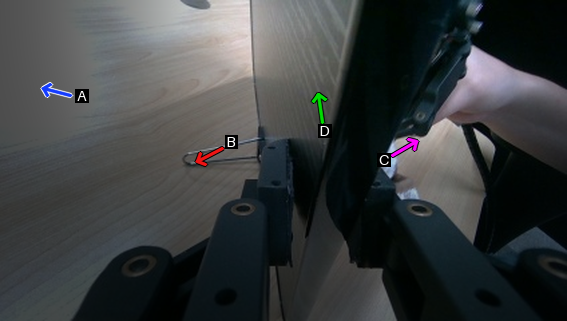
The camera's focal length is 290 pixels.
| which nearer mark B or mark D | mark D |
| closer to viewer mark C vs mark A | mark A |
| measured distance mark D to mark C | 389 millimetres |
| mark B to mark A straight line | 148 millimetres |
